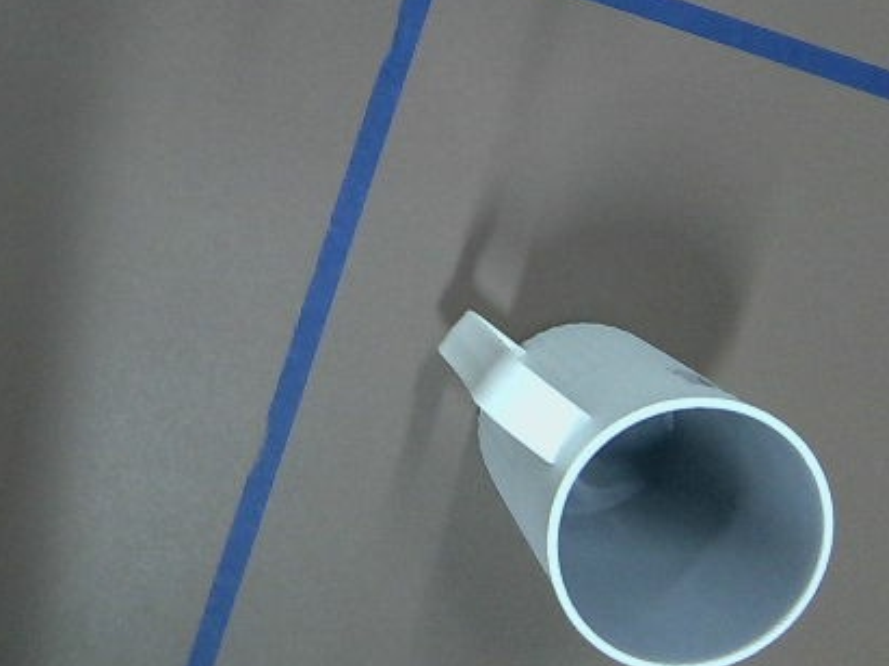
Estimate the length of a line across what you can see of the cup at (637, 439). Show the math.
Real span ≈ 11.6 cm
Endpoints: (575, 325), (754, 651)
Span in the image = sqrt((754 - 575)^2 + (651 - 325)^2) = 372 px
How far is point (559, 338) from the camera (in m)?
0.358
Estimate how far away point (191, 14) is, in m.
0.345
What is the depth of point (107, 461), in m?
0.367
